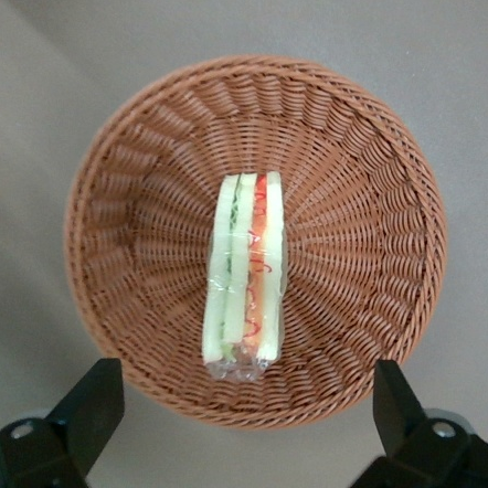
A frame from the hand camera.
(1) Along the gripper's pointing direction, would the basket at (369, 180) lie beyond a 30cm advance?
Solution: no
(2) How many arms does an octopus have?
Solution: An octopus has eight arms.
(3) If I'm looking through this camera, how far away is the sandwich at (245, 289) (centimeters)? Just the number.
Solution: 28.0
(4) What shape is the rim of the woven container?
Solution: The rim is round.
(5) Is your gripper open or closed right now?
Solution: It's open.
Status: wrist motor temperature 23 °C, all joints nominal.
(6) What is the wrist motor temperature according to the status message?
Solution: 23 °C
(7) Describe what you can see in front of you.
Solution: A round, brown woven basket sits on a plain grey surface, with a sandwich in clear wrapping lying inside it. The sandwich has white bread with green and orange-red fillings. Two black gripper fingers show at the bottom corners of the view.
